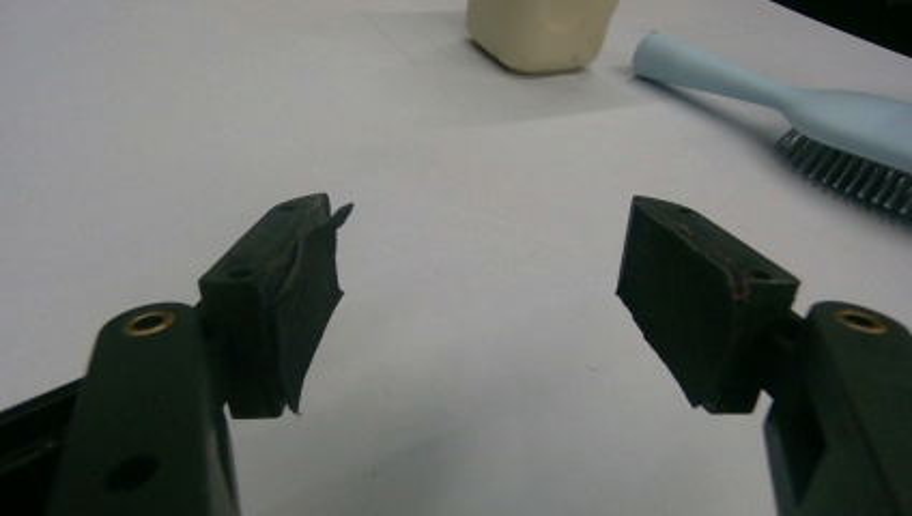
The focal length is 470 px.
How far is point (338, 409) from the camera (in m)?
0.133
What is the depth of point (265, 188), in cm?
19.8
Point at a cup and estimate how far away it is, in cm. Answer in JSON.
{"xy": [538, 33], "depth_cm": 29.1}
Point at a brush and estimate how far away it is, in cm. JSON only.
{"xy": [829, 115], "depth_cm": 25.8}
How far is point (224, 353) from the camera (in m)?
0.074
